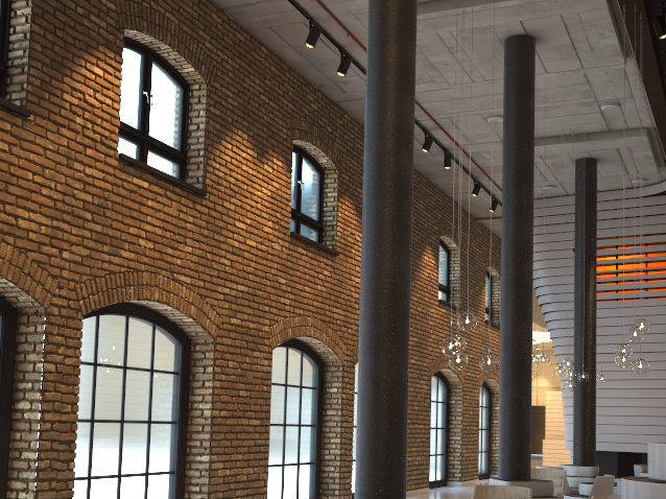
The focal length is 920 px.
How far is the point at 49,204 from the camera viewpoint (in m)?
8.24

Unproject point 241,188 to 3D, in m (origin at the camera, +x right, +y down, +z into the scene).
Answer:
(-1.12, -0.74, 11.46)

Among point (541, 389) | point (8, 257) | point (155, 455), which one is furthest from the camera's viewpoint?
point (541, 389)

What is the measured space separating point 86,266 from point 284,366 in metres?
4.93

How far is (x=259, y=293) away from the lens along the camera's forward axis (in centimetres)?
1172

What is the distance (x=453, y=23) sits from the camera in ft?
36.4

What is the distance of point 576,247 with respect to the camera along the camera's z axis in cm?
1595

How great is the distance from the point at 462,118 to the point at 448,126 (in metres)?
0.46

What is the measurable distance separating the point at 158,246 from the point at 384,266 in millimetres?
3742

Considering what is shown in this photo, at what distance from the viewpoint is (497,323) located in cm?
2353

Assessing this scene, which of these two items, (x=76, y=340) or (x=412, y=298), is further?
(x=412, y=298)

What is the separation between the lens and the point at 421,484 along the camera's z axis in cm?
1720

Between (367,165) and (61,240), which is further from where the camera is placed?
(61,240)

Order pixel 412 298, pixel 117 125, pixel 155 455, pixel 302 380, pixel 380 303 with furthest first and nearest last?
pixel 412 298, pixel 302 380, pixel 155 455, pixel 117 125, pixel 380 303

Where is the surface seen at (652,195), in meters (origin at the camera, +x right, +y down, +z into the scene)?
(6.30, -1.04, 18.28)

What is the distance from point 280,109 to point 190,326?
3.55m

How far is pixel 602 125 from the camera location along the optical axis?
14.9 m

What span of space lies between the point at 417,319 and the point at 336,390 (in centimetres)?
385

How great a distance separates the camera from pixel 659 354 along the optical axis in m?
17.8

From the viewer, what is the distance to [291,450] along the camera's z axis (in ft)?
43.1

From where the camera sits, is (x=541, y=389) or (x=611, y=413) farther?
(x=541, y=389)

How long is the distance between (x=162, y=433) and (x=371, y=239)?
4.60 meters

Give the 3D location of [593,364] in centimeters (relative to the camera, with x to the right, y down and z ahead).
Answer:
(443, 196, 1549)
